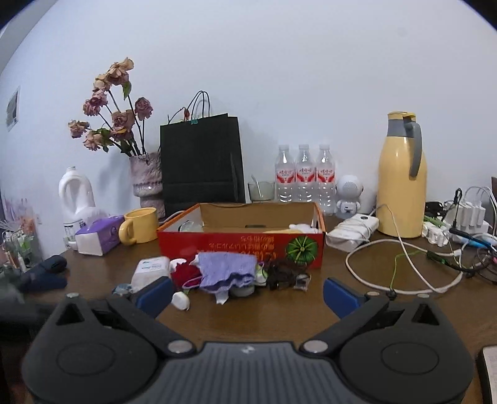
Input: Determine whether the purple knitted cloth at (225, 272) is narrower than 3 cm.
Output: Nope.
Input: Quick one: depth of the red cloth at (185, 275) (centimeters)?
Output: The red cloth at (185, 275) sits about 37.0 cm away.
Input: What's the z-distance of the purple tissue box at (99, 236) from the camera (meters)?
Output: 0.492 m.
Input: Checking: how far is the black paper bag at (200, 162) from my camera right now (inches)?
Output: That's 26.6 in.
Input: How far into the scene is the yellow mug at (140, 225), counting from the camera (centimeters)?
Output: 56.7 cm, roughly.
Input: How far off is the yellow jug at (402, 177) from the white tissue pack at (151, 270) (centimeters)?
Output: Estimated: 56.1 cm.
